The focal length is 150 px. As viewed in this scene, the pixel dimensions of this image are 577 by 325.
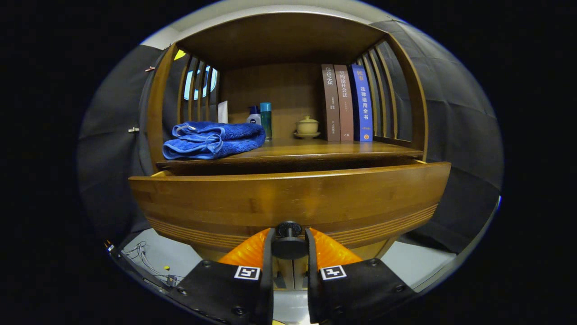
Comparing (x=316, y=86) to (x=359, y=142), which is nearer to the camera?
(x=359, y=142)

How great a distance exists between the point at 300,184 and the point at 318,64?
585 millimetres

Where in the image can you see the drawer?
(288, 198)

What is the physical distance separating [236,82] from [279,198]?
0.557 m

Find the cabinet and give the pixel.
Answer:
[155,113]

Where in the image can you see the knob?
[289, 239]

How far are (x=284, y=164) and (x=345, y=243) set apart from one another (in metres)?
0.143

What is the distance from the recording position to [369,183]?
13.4 centimetres

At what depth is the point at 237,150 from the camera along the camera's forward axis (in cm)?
23.0

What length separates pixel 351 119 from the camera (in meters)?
0.356

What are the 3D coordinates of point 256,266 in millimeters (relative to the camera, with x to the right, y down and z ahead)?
(-23, 73, 74)

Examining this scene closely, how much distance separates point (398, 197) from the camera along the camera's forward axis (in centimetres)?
14.1

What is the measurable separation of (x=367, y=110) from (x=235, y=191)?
37.9 centimetres

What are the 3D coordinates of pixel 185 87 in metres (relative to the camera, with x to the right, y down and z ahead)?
(-0.300, -0.261, 0.271)

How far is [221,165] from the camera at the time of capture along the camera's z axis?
0.204 meters

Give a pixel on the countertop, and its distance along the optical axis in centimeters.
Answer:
[315,151], 22.3 centimeters

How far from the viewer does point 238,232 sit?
14.2 centimetres

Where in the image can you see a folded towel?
(212, 140)

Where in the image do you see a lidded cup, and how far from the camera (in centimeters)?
[307,125], 42.7 centimeters

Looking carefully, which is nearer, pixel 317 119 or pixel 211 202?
pixel 211 202

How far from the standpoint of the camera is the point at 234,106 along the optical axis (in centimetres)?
48.4

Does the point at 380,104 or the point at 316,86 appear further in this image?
the point at 316,86

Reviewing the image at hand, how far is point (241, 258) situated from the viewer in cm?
8.2
